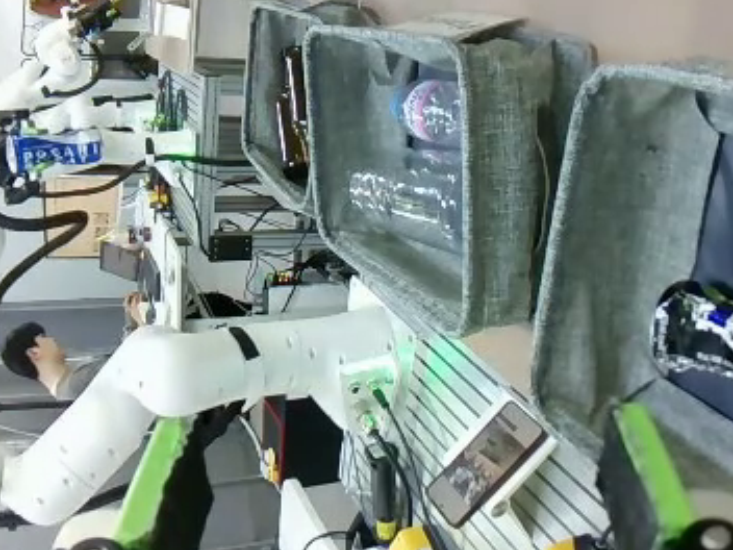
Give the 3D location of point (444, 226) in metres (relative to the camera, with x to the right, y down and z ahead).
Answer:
(0.072, -0.045, 0.689)

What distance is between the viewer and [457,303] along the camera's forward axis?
599 millimetres

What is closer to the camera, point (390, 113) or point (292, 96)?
point (390, 113)

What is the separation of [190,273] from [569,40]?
2459 mm

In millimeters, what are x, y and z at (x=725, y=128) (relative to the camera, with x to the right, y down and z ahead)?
(204, -81, 389)

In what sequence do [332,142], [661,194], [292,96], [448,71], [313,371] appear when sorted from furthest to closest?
[313,371], [292,96], [332,142], [448,71], [661,194]

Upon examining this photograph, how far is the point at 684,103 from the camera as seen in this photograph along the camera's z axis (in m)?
0.404

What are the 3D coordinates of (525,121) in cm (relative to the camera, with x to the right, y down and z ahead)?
(10.7, -10.2, 49.1)

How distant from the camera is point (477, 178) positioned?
1.605 ft

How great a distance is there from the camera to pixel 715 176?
0.402 metres

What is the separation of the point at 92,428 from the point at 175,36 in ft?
5.332

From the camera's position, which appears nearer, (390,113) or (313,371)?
(390,113)

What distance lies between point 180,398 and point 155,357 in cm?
6.5

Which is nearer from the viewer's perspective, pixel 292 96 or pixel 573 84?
pixel 573 84

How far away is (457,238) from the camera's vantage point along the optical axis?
2.199ft

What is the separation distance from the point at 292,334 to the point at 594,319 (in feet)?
2.253

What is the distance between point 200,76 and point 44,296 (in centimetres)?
381.3

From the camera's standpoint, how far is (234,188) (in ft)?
8.799

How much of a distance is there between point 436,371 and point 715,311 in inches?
26.55

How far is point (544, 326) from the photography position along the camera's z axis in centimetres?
44.3

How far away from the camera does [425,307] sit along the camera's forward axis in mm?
603

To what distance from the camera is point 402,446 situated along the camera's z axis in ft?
3.681

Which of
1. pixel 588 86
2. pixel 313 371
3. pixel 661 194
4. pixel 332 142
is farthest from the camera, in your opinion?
pixel 313 371
